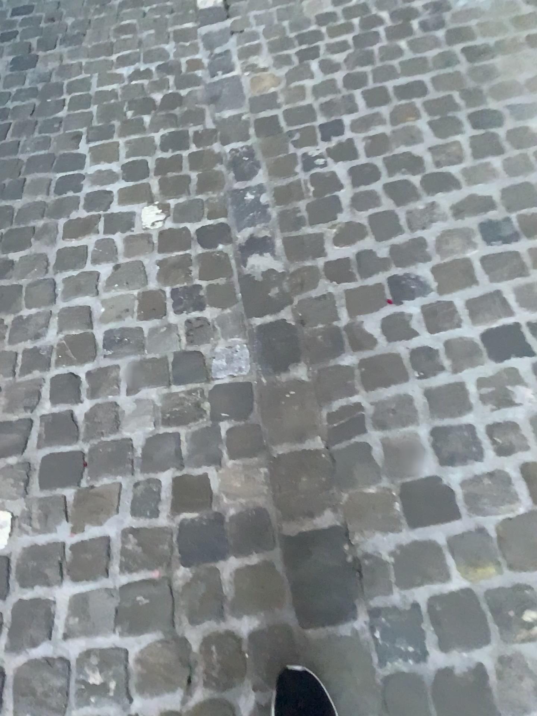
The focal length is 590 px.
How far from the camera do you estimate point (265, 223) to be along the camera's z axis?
161 cm

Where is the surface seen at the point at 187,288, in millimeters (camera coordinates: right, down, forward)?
(-207, -163, 1523)

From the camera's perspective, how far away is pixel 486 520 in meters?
1.09

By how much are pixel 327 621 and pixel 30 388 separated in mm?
860

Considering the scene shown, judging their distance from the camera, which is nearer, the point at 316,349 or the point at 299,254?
the point at 316,349

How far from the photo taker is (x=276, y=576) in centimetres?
111

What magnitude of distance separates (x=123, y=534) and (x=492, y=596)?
2.31 ft

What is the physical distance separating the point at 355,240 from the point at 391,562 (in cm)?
80

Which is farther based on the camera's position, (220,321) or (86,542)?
(220,321)

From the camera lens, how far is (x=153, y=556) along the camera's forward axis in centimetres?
116

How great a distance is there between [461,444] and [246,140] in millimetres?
1155

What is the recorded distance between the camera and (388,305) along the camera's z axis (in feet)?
4.56

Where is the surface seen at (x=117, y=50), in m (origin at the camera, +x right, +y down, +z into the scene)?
(-0.56, -1.13, 2.20)

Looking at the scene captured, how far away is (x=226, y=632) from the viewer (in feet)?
3.49

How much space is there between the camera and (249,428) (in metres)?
1.29

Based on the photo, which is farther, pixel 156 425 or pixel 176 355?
pixel 176 355

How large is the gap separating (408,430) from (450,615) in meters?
0.35

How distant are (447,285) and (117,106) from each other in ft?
4.32

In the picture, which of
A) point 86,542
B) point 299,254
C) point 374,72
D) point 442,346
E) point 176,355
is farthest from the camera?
point 374,72

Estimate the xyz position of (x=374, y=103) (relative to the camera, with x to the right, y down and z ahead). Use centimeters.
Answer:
(33, -75, 179)

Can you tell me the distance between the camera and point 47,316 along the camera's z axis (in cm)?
152

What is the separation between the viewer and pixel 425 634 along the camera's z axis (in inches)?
40.0

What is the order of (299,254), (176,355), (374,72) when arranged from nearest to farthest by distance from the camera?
(176,355) → (299,254) → (374,72)
